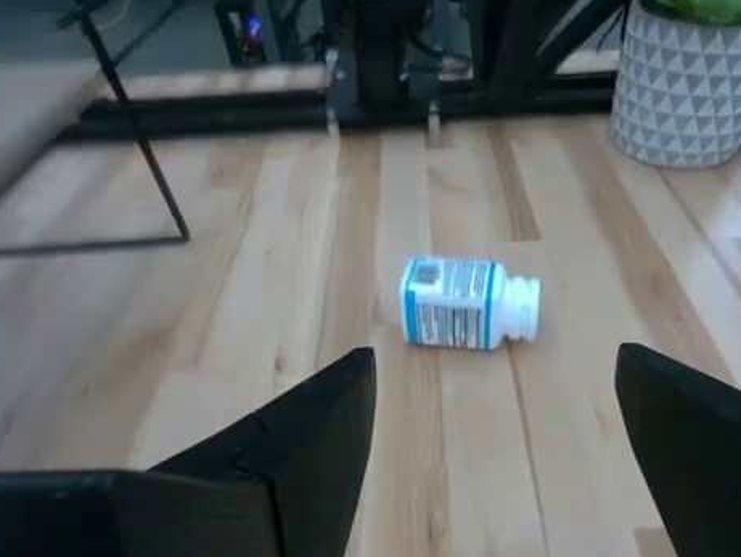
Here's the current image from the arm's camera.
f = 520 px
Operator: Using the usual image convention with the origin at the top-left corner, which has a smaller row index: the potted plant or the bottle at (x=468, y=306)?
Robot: the potted plant
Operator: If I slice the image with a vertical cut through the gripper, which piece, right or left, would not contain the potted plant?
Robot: left
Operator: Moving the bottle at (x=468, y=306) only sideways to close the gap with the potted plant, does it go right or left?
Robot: right
